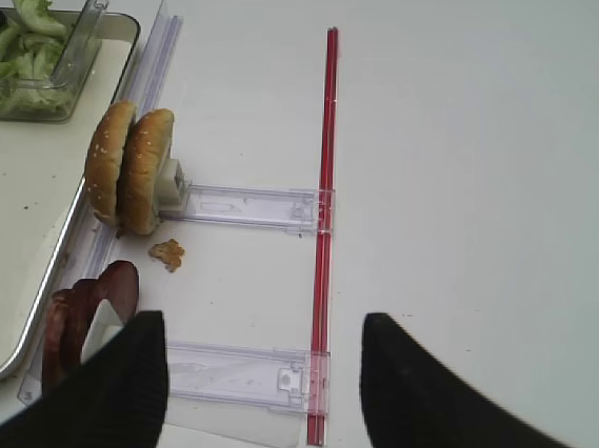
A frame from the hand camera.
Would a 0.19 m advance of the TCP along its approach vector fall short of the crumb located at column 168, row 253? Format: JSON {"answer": true}
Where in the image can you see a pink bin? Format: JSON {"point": null}
